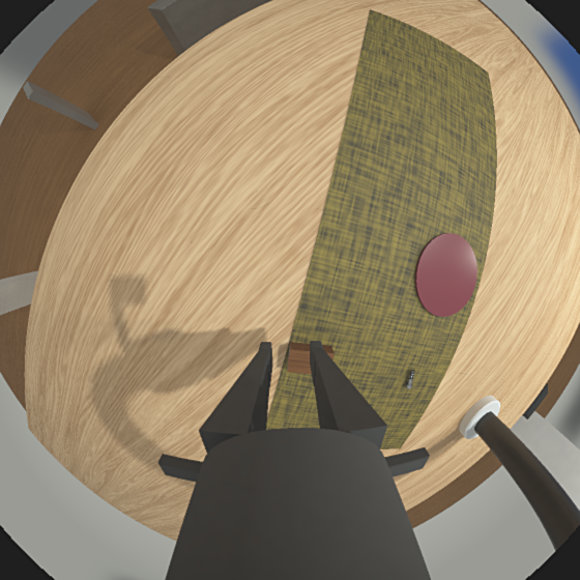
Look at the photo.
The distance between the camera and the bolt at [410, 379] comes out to 0.248 metres.
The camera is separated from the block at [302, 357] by 0.225 metres.
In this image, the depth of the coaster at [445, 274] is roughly 0.225 metres.
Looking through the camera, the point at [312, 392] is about 0.255 metres away.
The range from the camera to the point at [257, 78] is 0.181 metres.
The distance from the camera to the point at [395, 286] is 0.231 metres.
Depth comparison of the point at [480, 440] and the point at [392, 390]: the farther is the point at [480, 440].
